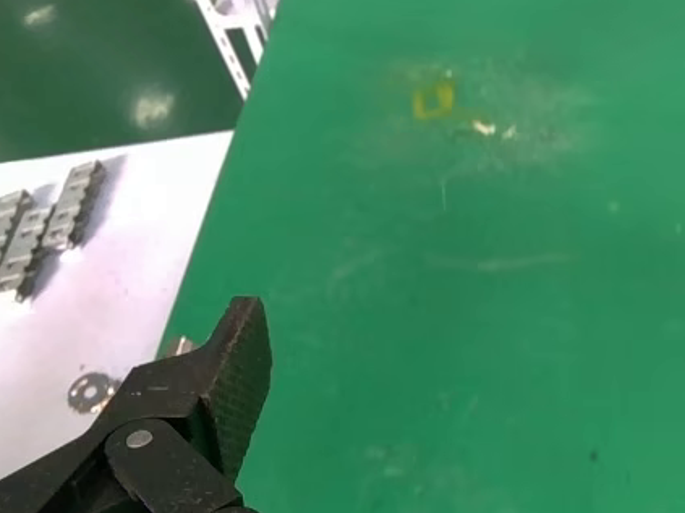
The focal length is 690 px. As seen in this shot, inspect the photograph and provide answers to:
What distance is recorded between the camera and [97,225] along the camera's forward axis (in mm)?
742

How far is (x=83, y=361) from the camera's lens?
24.00 inches

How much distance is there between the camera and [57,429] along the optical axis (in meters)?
0.564

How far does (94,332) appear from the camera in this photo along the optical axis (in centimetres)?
63.1

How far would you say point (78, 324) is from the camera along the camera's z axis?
0.644 meters

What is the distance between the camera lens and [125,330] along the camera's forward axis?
24.67 inches

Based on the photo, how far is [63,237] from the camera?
2.342 ft

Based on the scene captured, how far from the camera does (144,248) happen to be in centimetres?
70.1

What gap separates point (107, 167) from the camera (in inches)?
32.18
